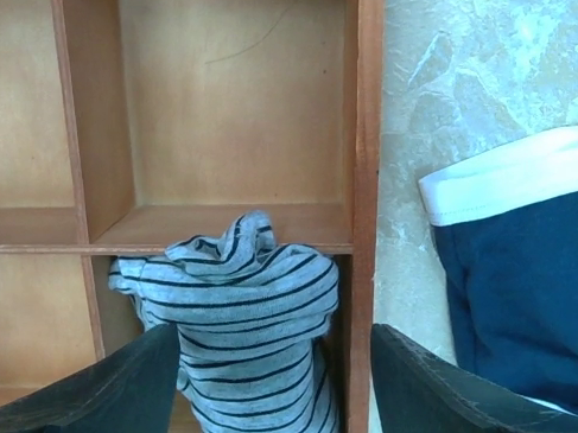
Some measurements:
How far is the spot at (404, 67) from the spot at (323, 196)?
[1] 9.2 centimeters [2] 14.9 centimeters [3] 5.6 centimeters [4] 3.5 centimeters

3

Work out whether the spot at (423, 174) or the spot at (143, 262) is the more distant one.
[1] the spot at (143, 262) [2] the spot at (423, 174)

2

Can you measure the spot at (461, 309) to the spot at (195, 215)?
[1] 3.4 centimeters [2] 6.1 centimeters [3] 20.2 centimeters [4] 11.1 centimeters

4

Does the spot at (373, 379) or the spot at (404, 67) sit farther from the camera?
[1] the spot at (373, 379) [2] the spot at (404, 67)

2

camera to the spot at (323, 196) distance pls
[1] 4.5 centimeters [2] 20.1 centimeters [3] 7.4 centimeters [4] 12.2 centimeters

2

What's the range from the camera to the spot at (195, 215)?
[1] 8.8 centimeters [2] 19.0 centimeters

2

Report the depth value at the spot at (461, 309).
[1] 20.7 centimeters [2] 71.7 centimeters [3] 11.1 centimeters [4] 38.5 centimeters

1

